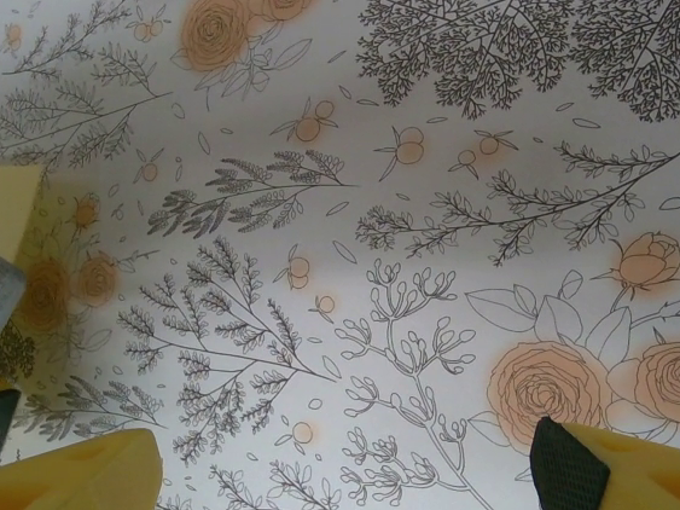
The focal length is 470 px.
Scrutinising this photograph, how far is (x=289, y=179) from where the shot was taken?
8.24 inches

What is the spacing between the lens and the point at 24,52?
0.944ft

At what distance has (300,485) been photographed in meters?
0.194

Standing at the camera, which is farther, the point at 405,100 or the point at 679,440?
the point at 405,100

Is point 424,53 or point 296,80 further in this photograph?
point 296,80

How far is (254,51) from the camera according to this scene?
0.731 feet

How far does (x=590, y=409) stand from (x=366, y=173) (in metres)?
0.120

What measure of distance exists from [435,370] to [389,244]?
52 mm

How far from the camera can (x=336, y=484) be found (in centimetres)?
18.8

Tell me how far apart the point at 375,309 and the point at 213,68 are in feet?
0.466

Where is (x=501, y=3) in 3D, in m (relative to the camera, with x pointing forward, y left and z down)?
(0.180, -0.062, -0.096)

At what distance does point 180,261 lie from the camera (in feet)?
0.750

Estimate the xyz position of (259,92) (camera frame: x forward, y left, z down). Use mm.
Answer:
(220, 37, -75)

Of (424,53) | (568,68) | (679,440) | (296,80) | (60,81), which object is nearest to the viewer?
(679,440)

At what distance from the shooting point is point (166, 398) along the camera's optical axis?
0.225m

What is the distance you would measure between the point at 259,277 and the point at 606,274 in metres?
0.137

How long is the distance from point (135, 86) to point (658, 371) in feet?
0.873

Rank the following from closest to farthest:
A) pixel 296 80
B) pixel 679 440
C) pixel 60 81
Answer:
pixel 679 440, pixel 296 80, pixel 60 81

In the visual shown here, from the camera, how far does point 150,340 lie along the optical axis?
232mm

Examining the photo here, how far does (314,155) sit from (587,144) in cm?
10.6

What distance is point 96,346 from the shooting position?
0.805ft

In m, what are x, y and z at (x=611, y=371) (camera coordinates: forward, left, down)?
(0.155, -0.091, 0.039)

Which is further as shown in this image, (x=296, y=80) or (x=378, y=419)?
(x=296, y=80)
